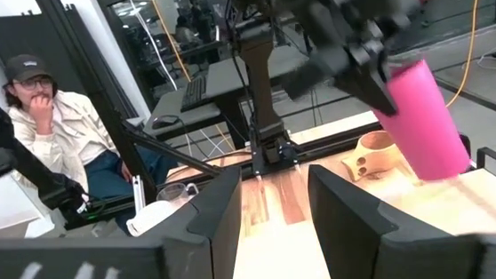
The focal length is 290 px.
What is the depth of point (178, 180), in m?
0.89
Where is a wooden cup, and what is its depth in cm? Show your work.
Pixel: (374, 157)
Edges: (361, 137), (378, 172)
Apparent size = sqrt((378 - 361)^2 + (172 - 137)^2) = 39 px
Real size: about 9.0 cm
Distance = focal length * real size / apparent size = 290 * 9.0 / 39 = 66.9 cm
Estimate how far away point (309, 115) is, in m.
3.04
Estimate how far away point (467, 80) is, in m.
2.74
